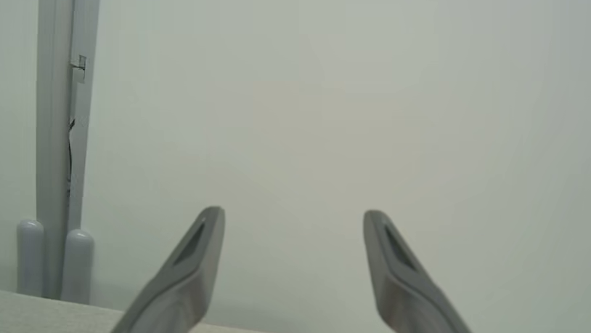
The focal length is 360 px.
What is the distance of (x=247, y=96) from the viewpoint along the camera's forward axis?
0.465 meters

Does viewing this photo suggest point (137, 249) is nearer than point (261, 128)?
No

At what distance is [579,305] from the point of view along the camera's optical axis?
63.8cm

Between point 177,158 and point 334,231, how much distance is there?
0.847 ft

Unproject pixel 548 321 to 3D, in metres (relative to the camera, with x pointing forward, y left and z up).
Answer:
(0.651, -0.497, -0.303)

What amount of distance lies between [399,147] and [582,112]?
26.4cm

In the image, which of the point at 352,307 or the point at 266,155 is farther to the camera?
the point at 352,307

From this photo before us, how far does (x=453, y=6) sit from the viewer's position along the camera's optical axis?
1.436 feet

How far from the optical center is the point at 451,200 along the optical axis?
538mm

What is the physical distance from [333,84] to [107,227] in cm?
39.4

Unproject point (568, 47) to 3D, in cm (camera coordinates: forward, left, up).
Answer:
(46.0, -35.4, 15.5)

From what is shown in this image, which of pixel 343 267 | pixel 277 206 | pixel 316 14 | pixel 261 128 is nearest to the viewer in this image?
pixel 316 14

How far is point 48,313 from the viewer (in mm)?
275

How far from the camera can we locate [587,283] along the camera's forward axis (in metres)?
0.619

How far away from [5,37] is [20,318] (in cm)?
34.1

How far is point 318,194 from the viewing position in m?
0.524

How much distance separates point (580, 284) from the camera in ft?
2.027

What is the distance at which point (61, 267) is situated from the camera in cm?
54.9

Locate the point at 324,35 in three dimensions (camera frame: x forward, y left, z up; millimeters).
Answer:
(443, -35, 158)

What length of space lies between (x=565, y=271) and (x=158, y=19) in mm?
759

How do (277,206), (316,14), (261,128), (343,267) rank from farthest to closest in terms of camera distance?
(343,267), (277,206), (261,128), (316,14)

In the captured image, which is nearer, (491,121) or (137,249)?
(491,121)

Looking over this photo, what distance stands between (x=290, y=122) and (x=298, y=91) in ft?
0.138
